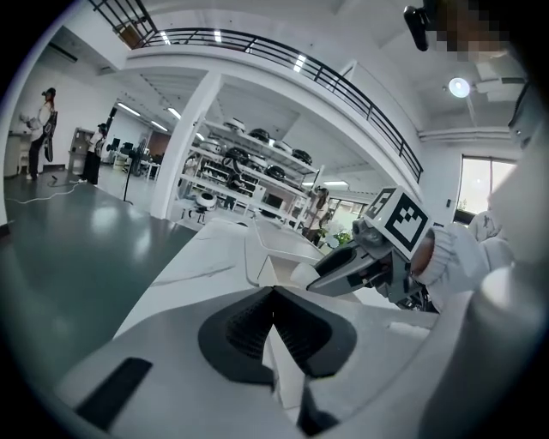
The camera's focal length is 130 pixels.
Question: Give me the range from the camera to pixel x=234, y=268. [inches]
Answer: About 11.1 in.

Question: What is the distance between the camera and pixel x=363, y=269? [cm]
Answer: About 14.5 cm.

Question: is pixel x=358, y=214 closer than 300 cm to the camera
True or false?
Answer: False.

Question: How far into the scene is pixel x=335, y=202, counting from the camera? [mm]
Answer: About 5556 mm.

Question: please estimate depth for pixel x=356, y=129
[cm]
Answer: About 166.4 cm.

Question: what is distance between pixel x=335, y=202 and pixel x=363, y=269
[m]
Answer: About 6.122 m.

